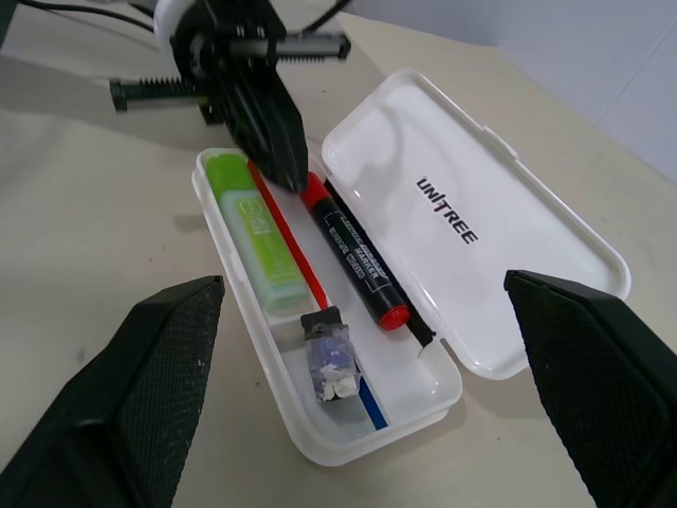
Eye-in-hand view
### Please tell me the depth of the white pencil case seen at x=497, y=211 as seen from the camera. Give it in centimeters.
Roughly 23.6 centimeters from the viewpoint.

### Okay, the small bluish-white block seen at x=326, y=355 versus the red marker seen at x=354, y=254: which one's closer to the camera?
I'd say the small bluish-white block.

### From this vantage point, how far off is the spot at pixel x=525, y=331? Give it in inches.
The camera is 3.7 inches from the spot at pixel x=525, y=331.

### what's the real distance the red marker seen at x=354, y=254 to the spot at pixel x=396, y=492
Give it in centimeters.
My estimate is 12.0 centimeters.

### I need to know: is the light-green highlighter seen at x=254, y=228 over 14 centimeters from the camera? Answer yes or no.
yes

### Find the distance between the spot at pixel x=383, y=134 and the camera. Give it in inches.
10.9 inches or so.

